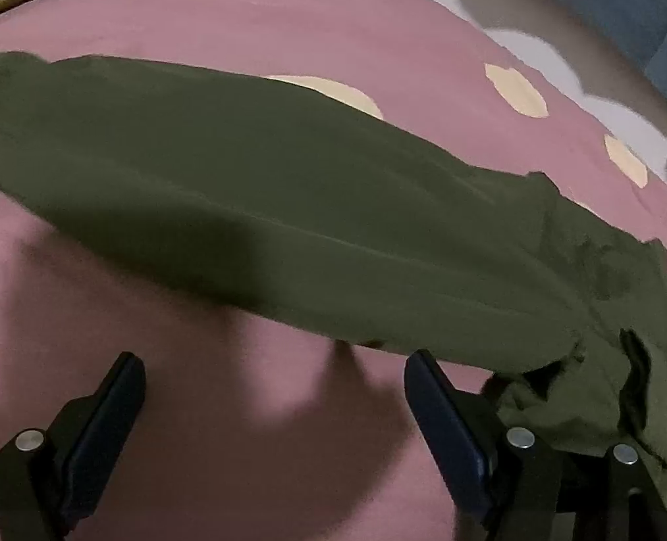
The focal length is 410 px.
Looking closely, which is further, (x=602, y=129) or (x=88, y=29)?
(x=602, y=129)

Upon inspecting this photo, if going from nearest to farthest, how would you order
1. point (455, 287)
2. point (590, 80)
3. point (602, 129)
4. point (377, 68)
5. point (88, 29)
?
point (455, 287), point (88, 29), point (377, 68), point (602, 129), point (590, 80)

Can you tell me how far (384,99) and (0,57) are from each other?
0.907 ft

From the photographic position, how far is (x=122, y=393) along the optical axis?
0.087m

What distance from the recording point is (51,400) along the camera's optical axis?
10.2cm

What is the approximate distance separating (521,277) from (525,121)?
283mm

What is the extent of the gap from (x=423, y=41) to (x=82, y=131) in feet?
1.300

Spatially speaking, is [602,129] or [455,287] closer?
[455,287]

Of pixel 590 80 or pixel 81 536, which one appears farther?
pixel 590 80

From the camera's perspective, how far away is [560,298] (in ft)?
0.688

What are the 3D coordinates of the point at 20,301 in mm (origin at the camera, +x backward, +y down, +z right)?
(-114, 13, -111)

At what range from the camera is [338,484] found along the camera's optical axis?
0.126 m

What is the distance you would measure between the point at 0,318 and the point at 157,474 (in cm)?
7.8

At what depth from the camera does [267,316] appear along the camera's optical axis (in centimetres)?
15.1

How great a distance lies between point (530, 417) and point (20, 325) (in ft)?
0.709

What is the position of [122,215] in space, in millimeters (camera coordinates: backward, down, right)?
(-141, -21, -81)

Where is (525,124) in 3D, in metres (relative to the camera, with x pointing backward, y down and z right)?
(-0.390, -0.154, 0.214)

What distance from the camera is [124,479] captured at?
0.329 ft

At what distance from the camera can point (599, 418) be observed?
0.190 meters

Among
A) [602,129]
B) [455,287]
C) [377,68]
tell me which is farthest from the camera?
[602,129]

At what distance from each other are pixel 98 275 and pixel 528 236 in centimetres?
21.8

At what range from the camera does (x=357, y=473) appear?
13.1 cm

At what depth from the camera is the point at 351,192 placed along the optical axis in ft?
0.629
